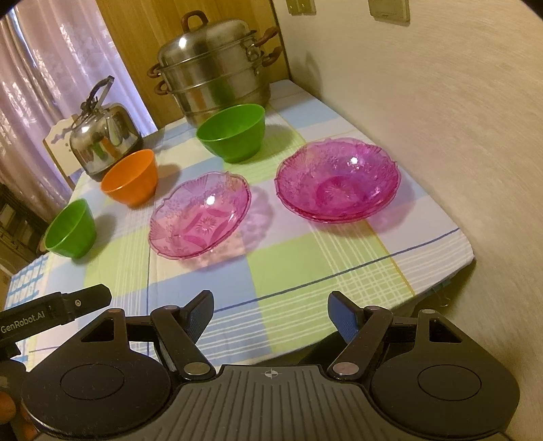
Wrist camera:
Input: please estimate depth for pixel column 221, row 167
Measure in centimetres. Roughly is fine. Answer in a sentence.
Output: I'd say 52 centimeters.
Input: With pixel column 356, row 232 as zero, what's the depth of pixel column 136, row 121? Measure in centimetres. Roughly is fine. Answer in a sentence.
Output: That's about 112 centimeters.
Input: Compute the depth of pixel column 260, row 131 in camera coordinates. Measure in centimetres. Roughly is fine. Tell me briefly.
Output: 47 centimeters or so.
